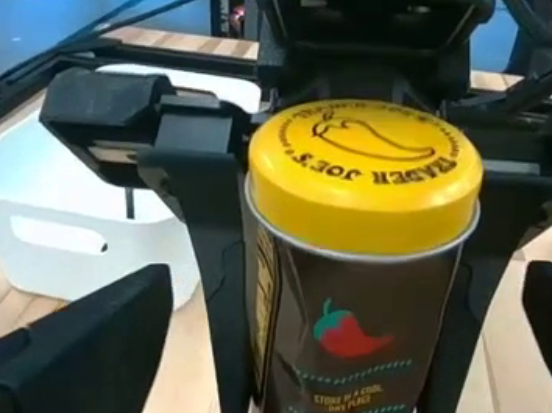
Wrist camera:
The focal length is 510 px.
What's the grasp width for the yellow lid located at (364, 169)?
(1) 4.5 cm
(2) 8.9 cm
1
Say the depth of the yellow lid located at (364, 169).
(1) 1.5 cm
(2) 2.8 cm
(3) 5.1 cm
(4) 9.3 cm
4
